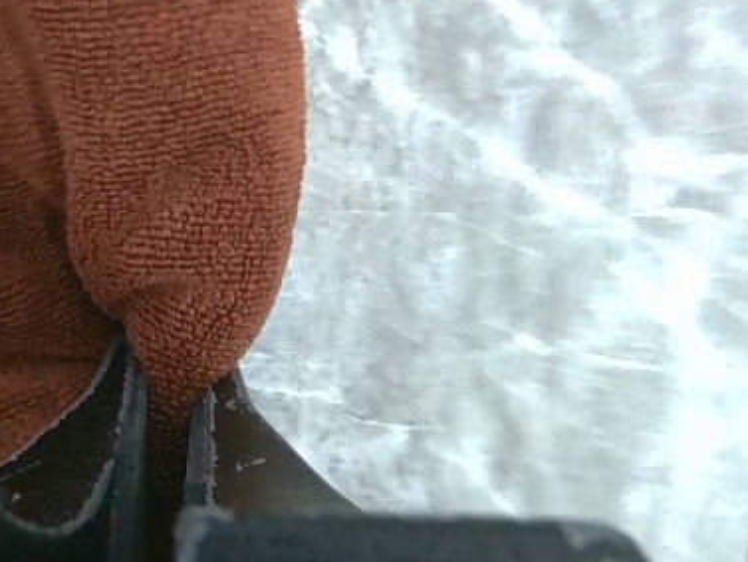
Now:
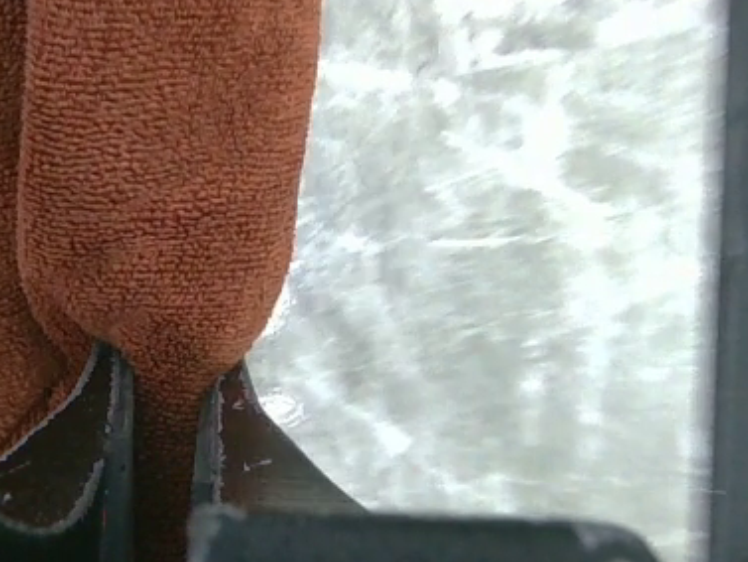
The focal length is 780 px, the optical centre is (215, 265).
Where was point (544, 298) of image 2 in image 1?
[659, 424]
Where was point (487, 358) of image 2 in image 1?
[606, 469]
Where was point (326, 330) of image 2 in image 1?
[491, 416]
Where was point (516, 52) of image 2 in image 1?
[677, 208]
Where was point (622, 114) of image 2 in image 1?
[741, 277]
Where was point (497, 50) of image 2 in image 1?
[664, 203]
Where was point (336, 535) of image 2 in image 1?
on the gripper
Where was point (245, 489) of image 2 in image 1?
on the gripper
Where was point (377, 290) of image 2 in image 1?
[537, 389]
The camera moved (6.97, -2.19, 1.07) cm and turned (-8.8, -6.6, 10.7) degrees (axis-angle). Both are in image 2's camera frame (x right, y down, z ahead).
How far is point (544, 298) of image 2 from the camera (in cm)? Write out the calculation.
Same point in image 1: (659, 424)
Lens distortion: small
Without the rotation = (659, 424) rotated by (8.8, 6.6, -10.7) degrees = (793, 211)
Parallax in x = 793 - 544 = 249 px
Pixels from centre = 793 - 215 = 578 px
Depth = (focal length × move right - pixels from centre × move ahead) / parallax = (780 × 6.97 - 578 × 1.07) / 249 = (5436.6 - 618.46) / 249 = 4818.14 / 249 = 19.3 cm
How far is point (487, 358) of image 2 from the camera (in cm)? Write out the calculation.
Same point in image 1: (606, 469)
Lens distortion: small
Without the rotation = (606, 469) rotated by (8.8, 6.6, -10.7) degrees = (738, 268)
Parallax in x = 738 - 487 = 251 px
Pixels from centre = 738 - 215 = 523 px
Depth = (focal length × move right - pixels from centre × move ahead) / parallax = (780 × 6.97 - 523 × 1.07) / 251 = (5436.6 - 559.61) / 251 = 4876.99 / 251 = 19.4 cm
